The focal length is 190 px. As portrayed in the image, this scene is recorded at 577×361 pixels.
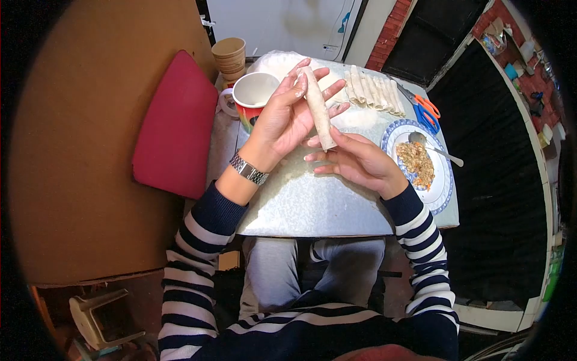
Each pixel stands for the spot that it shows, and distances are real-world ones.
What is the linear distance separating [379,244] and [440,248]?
14.6 cm

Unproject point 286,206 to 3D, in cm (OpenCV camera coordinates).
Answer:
(-0.4, 4.1, 30.8)

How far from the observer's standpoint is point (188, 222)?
230 mm

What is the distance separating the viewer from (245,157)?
23.1 cm

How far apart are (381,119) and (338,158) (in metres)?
0.195

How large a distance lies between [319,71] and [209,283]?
0.326m

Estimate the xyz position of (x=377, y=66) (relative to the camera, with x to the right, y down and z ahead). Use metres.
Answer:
(0.517, -0.678, 0.836)

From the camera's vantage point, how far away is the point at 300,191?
317 mm

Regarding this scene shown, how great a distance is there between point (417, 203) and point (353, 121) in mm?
212

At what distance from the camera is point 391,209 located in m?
0.272

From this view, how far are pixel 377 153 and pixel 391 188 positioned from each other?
2.58 inches

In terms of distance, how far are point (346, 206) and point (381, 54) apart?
98.1cm

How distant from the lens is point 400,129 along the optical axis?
1.124ft

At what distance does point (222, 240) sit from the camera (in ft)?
0.826

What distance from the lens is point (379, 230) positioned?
0.302 meters

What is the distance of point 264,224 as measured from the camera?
296mm

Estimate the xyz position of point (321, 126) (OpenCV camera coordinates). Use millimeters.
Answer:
(43, -72, 233)

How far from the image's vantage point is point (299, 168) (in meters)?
0.328
